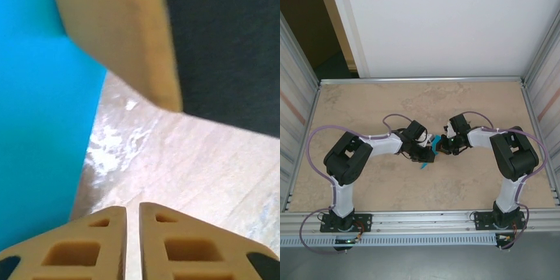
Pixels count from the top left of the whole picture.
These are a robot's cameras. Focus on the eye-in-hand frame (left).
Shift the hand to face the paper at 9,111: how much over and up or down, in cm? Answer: About 3.0cm left and 3.6cm up.
